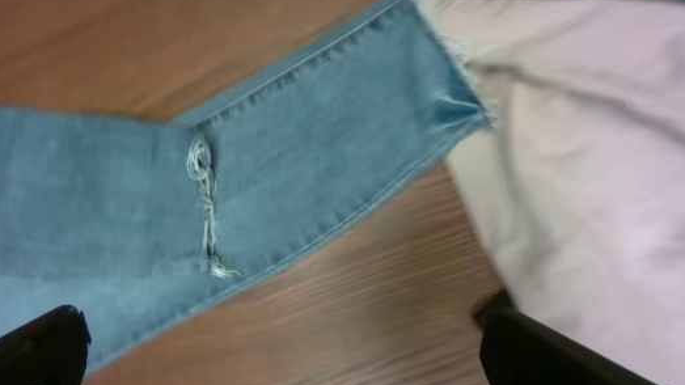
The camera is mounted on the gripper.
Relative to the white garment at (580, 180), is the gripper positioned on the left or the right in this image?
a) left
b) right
a
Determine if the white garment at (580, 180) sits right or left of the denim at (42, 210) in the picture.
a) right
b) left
a
